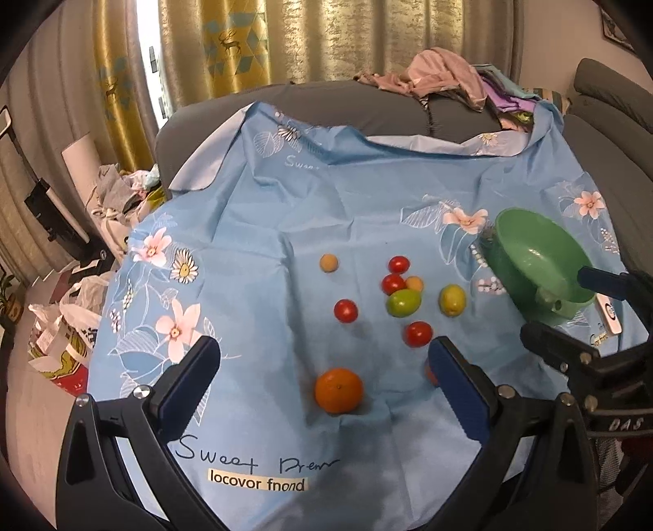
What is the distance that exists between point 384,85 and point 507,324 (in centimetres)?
64.9

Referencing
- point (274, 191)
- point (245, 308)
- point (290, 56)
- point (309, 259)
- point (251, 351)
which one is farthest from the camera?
point (290, 56)

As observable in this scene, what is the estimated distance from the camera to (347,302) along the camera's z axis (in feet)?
0.951

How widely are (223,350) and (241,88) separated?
0.955 metres

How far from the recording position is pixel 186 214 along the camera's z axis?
1.469ft

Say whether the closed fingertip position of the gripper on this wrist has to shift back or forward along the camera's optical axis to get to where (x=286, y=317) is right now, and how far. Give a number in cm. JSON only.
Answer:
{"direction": "forward", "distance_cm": 13.6}

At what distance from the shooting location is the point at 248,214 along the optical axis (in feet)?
1.460

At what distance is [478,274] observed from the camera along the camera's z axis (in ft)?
0.984

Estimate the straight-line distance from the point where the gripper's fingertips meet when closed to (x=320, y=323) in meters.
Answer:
0.169

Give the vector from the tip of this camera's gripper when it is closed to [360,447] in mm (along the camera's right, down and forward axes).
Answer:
(29, 120, 43)

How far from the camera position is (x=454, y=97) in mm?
548

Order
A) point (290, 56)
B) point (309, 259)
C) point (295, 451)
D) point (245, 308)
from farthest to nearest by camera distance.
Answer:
point (290, 56), point (309, 259), point (245, 308), point (295, 451)

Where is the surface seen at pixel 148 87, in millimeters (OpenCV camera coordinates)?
(-690, -691, 580)

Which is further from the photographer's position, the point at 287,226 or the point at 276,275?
the point at 287,226

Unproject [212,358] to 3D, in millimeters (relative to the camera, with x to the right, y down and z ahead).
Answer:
(-50, 40, 96)

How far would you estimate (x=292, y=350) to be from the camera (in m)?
0.239

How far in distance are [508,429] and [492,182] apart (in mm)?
627

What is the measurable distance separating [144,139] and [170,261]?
2.654ft

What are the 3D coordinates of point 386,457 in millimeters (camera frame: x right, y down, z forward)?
(52, 167, 169)

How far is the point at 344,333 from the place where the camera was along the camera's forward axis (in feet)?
0.937

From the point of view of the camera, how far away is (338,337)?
282 mm

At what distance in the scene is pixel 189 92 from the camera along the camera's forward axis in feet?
2.247

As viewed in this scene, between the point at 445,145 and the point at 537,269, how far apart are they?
41.4 cm

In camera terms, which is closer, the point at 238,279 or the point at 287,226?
the point at 238,279

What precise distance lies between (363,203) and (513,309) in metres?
0.306

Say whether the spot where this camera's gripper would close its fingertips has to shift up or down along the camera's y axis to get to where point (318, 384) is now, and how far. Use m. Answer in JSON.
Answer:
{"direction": "down", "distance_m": 0.074}

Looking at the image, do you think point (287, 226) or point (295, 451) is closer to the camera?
point (295, 451)
